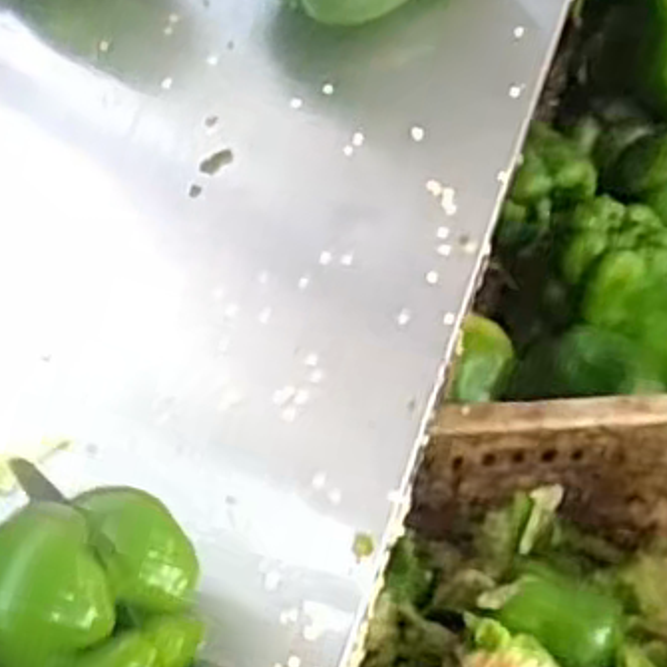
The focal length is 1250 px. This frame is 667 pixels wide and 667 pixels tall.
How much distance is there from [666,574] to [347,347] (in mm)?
275

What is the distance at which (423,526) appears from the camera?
743mm

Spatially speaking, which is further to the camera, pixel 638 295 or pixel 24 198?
pixel 638 295

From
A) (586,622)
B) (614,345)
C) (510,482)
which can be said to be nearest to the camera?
(586,622)

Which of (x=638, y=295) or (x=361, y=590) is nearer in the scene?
(x=361, y=590)

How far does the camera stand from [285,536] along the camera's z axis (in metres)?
0.488

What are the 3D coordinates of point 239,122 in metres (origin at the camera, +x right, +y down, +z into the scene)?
(-0.043, -0.097, 0.575)

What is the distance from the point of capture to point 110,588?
1.305ft

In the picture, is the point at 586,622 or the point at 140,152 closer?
the point at 140,152

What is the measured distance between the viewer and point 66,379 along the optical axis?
51.9 centimetres

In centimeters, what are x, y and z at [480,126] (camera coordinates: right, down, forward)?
(6.7, -9.4, 57.6)

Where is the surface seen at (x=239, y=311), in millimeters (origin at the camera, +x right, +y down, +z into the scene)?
(-40, -9, 531)

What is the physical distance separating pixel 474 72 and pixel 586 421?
0.183 metres

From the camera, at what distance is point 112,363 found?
0.522 metres

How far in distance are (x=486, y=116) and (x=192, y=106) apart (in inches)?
5.36

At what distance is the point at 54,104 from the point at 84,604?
0.280 metres

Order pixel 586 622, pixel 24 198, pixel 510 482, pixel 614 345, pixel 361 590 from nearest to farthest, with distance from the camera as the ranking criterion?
pixel 361 590 < pixel 24 198 < pixel 586 622 < pixel 510 482 < pixel 614 345

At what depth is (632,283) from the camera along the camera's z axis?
0.815 meters

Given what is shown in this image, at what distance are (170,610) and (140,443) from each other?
11.3 cm

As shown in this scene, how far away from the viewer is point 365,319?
530mm

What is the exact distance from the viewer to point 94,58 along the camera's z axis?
59.7cm

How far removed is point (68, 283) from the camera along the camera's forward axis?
21.29 inches

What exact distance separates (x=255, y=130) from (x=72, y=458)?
0.576ft
